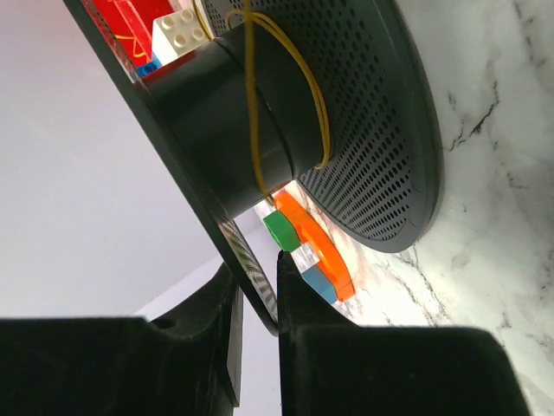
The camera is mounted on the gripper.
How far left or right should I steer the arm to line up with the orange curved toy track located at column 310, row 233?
right by 3.6 centimeters
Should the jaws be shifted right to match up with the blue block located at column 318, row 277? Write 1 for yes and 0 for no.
1
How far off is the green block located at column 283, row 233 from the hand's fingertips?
approx. 17.9 centimeters
